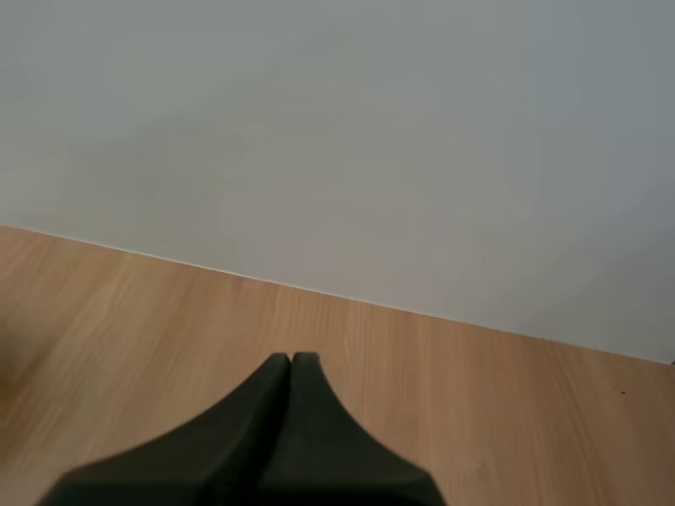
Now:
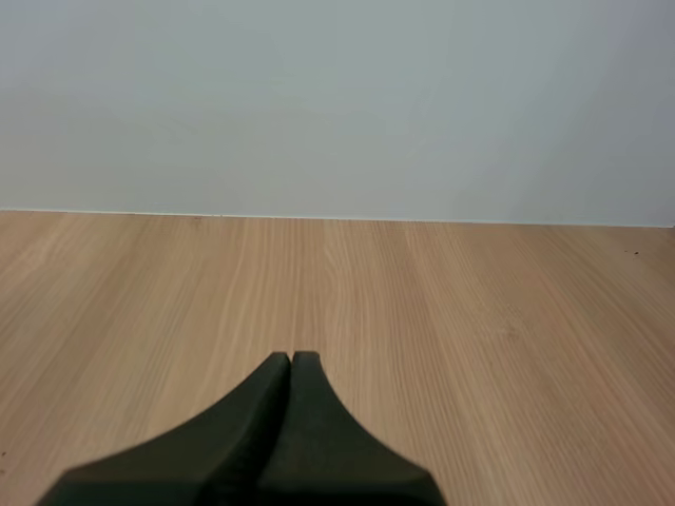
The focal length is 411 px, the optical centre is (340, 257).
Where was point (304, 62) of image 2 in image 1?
[359, 191]
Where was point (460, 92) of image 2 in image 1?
[497, 237]
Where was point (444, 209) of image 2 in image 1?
[460, 312]
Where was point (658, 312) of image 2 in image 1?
[617, 469]
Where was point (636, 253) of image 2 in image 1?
[622, 392]
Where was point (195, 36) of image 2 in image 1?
[264, 155]
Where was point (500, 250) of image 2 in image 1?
[499, 367]
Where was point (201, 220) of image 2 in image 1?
[242, 282]
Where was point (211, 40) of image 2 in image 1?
[278, 161]
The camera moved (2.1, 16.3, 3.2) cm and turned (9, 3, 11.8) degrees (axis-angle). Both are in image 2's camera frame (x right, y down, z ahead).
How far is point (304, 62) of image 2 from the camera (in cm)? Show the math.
Same point in image 1: (359, 191)
Lens distortion: small
With the camera's turn undone = (359, 191) rotated by (-9, -3, -11.8) degrees = (330, 255)
Disparity in y = 255 - 62 = 193 px
Pixels from centre = 255 - 257 = -2 px
Depth = (focal length * move down - pixels from centre * move ahead) / disparity = (411 * 16.3 - (-2) * 3.2) / 193 = (6699.3 - (-6.4)) / 193 = 6705.7 / 193 = 34.7 cm
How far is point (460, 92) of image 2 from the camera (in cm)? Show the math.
Same point in image 1: (497, 237)
Lens distortion: small
With the camera's turn undone = (497, 237) rotated by (-9, -3, -11.8) degrees = (472, 272)
Disparity in y = 272 - 92 = 180 px
Pixels from centre = 272 - 257 = 15 px
Depth = (focal length * move down - pixels from centre * move ahead) / disparity = (411 * 16.3 - 15 * 3.2) / 180 = (6699.3 - 48) / 180 = 6651.3 / 180 = 37.0 cm
